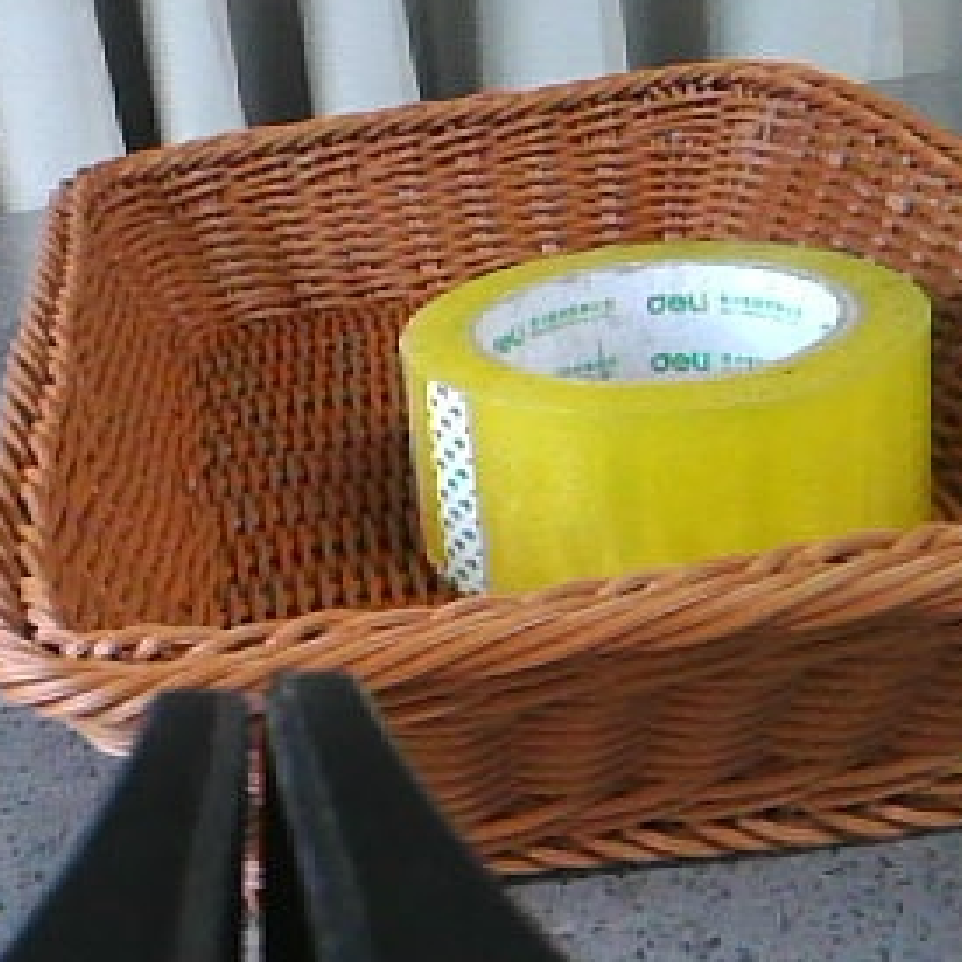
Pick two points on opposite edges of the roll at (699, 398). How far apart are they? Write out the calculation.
Actual size ≈ 10.5 cm
Opposite edges: (410, 444), (929, 362)
Size in the image = √((929 − 410)² + (444 − 362)²) = 525 px
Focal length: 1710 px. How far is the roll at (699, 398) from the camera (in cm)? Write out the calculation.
Depth = focal length × actual size / size in the image = 1710 × 10.5 / 525 = 34.2 cm
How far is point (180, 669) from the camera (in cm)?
24.4
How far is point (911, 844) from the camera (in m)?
0.293
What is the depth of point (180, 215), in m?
0.550
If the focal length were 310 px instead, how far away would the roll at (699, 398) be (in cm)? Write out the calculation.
Depth = focal length × actual size / size in the image = 310 × 10.5 / 525 = 6.2 cm
